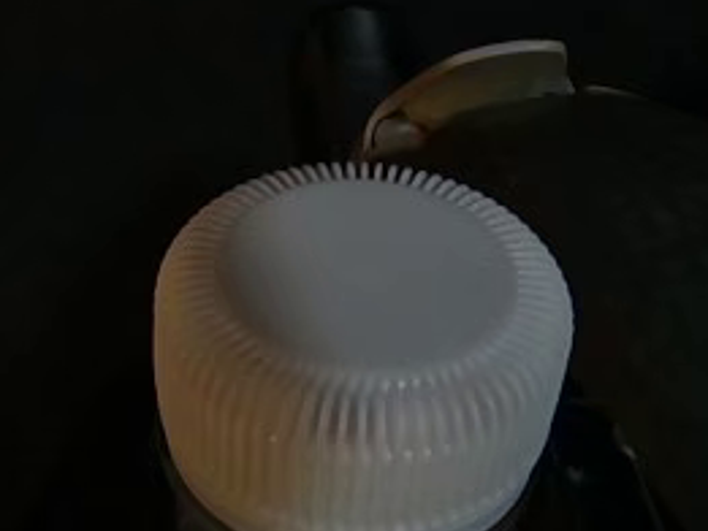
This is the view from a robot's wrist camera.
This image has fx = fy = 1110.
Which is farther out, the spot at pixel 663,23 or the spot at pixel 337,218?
spot at pixel 663,23

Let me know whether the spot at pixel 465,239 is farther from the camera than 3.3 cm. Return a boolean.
True

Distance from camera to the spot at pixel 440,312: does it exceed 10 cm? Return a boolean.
False

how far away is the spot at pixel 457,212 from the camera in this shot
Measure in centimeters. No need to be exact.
8

